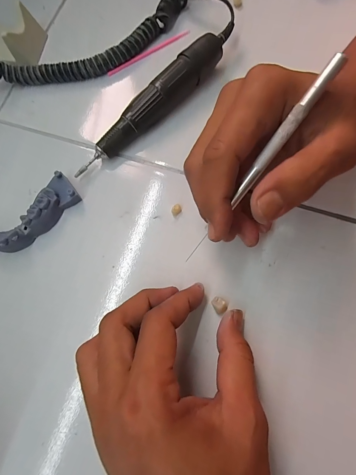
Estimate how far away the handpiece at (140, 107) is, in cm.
22.8
